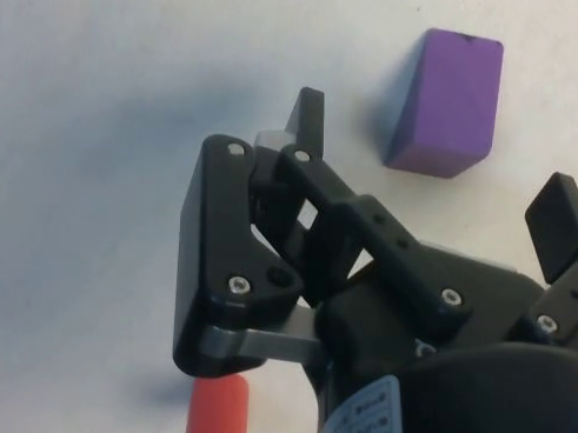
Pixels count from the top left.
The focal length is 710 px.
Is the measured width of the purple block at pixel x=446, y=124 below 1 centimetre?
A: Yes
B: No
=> B
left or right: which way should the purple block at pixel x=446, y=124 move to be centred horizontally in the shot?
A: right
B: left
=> B
